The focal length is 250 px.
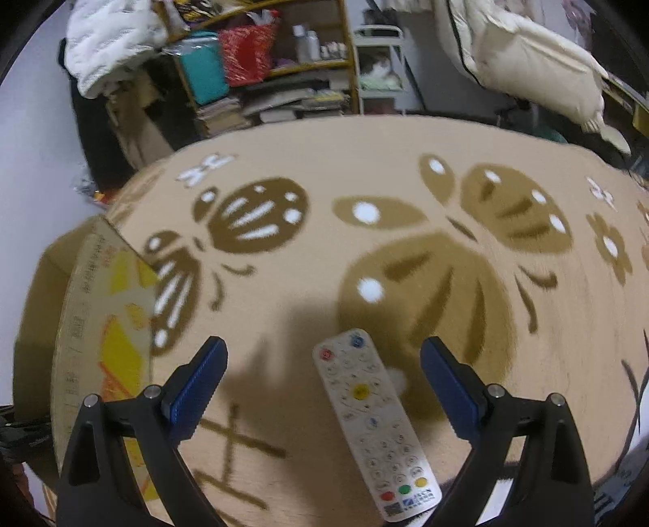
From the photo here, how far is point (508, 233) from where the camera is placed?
20.9 centimetres

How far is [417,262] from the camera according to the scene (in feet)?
0.692

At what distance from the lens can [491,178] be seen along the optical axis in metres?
0.253

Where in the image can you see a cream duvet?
[523,60]

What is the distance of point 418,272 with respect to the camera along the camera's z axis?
20.6 centimetres

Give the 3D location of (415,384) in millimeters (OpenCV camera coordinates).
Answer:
(66, 84, 158)

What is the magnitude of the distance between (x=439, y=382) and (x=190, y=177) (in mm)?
416

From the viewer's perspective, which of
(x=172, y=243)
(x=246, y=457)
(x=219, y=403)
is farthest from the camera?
(x=172, y=243)

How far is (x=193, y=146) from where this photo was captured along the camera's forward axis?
444 mm

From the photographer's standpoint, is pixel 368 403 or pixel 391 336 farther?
pixel 391 336

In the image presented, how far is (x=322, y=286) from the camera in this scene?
211mm

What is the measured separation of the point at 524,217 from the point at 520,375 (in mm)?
179

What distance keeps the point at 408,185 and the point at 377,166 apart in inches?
2.06

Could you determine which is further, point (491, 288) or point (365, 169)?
point (365, 169)

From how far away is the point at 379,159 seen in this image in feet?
0.970

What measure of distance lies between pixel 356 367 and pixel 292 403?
0.054 metres

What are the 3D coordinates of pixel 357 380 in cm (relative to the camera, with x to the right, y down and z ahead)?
(2.2, 7.6, 15.8)

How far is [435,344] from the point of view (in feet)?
0.327

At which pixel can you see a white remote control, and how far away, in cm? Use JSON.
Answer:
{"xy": [372, 422], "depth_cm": 14.0}
